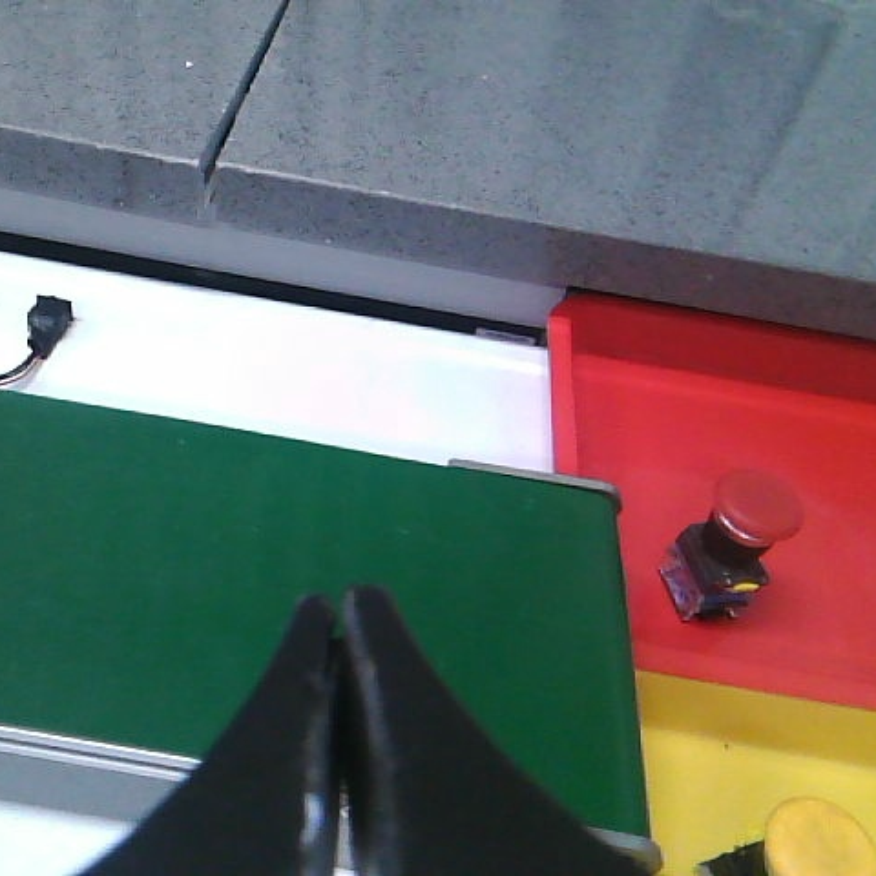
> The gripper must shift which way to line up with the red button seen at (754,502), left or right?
Right.
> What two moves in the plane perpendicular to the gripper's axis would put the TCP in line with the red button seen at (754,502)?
Right 0.180 m, then down 0.104 m.
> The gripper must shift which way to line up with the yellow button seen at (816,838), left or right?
Right.
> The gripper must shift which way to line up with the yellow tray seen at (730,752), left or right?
Right.
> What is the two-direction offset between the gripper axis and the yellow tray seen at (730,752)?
Right 0.169 m, then down 0.206 m.
